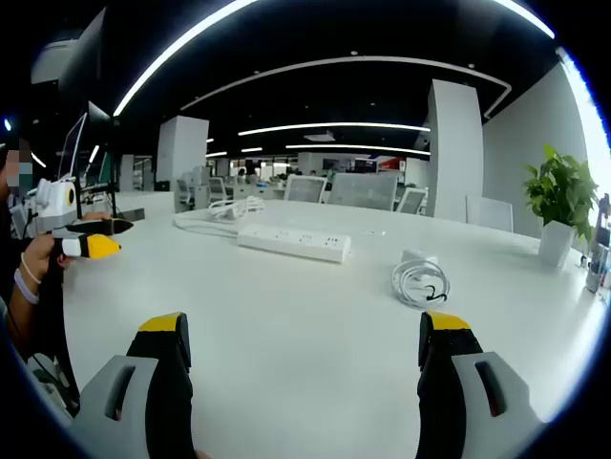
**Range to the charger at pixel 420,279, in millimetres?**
255 millimetres.

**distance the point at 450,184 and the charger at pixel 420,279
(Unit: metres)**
2.461 metres.

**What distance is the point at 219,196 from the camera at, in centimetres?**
337.4 centimetres.

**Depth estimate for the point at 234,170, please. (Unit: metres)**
4.734 metres.

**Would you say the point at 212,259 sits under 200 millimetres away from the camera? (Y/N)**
N.

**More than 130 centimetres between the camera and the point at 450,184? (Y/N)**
Y.

